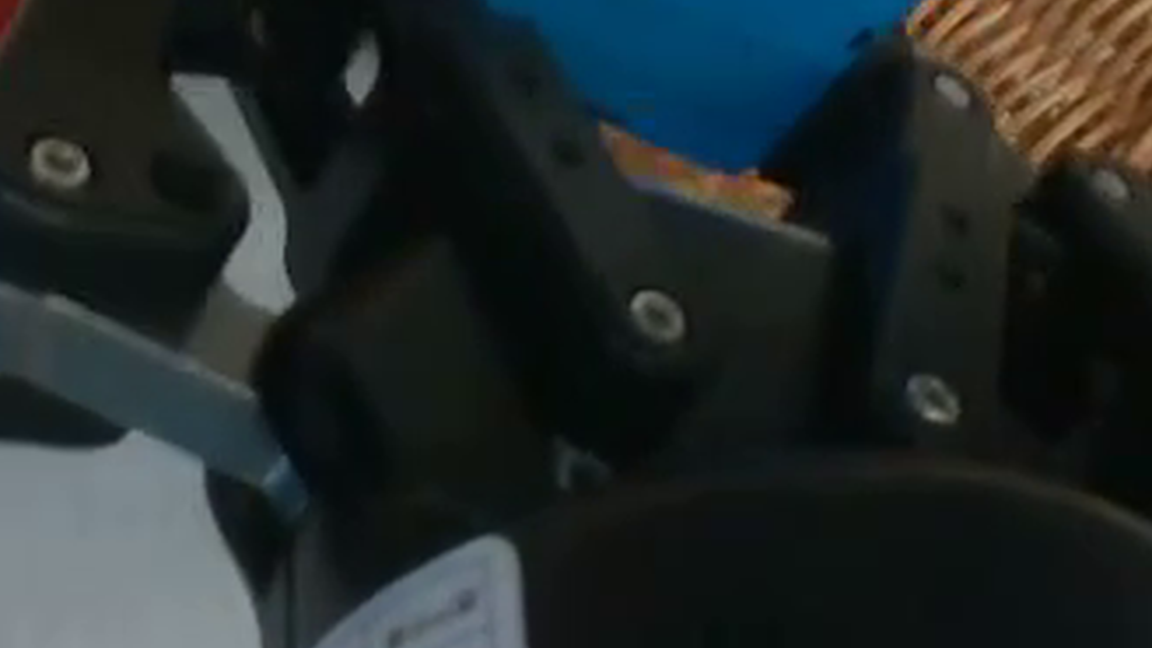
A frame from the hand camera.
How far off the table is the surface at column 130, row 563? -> 0.0 centimetres.
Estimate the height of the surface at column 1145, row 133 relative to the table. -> 5.7 centimetres.
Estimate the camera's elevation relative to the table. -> 35.6 centimetres.
